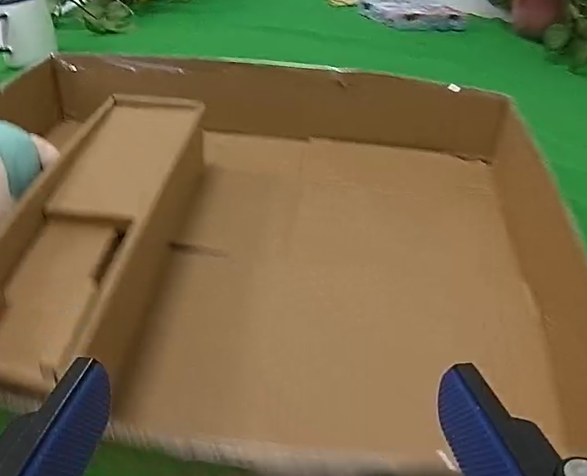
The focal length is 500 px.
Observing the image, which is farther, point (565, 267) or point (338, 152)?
point (338, 152)

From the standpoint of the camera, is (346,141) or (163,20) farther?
(163,20)

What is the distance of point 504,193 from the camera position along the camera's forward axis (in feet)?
1.284

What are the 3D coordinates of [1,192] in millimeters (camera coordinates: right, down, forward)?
(-164, -25, 247)

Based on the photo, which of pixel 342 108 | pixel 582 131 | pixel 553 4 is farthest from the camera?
pixel 553 4

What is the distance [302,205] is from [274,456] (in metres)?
0.244

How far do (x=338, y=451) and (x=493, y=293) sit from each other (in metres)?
0.155

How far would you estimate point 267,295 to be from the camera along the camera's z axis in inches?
12.05

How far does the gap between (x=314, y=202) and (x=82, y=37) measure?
62.2 centimetres

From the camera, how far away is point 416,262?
336mm

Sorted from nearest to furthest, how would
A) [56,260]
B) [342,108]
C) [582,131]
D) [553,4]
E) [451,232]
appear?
[56,260]
[451,232]
[342,108]
[582,131]
[553,4]

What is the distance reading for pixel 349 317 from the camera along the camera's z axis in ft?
0.970

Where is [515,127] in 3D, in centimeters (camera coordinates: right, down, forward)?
(18.3, -9.0, 37.8)

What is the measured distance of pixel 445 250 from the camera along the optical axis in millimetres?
345

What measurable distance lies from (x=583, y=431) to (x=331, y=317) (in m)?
0.159

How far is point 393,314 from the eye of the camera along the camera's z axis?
29.7 cm

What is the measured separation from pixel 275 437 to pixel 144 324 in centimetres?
10.3

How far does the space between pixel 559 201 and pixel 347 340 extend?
0.523 feet

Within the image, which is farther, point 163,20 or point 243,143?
point 163,20

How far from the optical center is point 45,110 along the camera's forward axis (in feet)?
1.461

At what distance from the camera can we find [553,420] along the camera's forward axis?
0.235 metres

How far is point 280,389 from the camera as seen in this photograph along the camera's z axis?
254 millimetres

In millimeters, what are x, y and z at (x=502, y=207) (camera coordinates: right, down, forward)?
(171, -24, 387)
